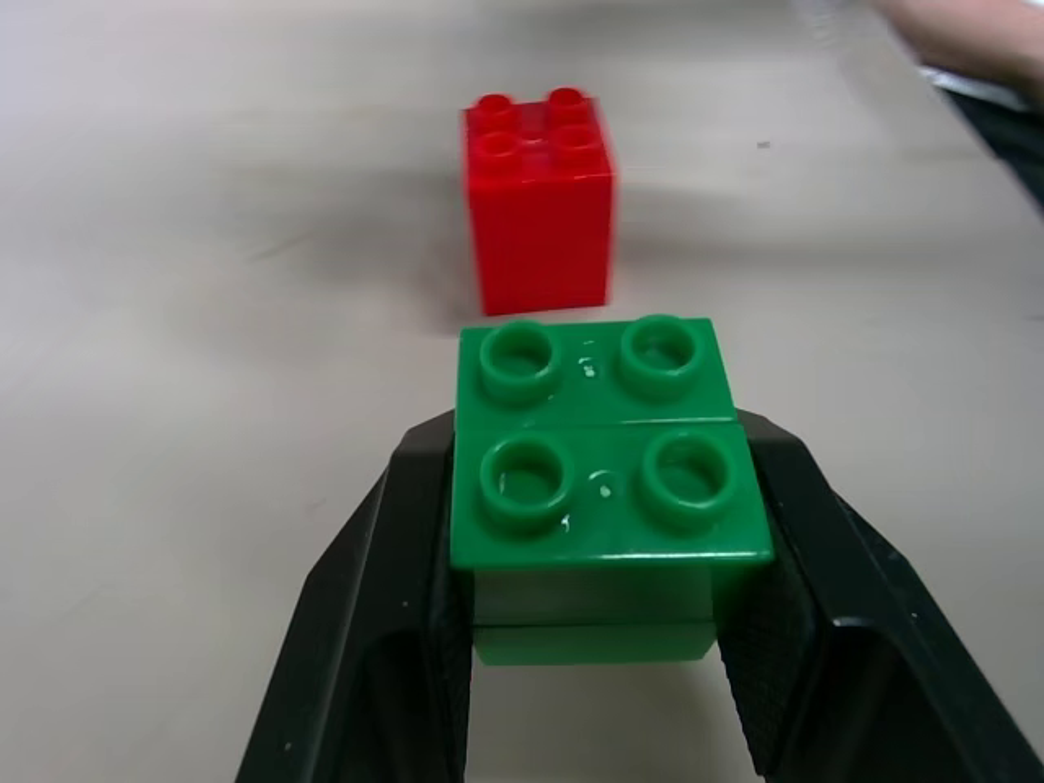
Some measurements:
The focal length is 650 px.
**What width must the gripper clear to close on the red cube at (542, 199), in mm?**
Around 30 millimetres across.

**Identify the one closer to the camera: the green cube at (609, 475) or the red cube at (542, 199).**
The green cube is closest.

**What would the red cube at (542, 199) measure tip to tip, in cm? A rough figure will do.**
I make the red cube at (542, 199) about 5 centimetres.

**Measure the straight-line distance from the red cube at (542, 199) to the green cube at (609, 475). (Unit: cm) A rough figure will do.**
The distance is about 8 centimetres.

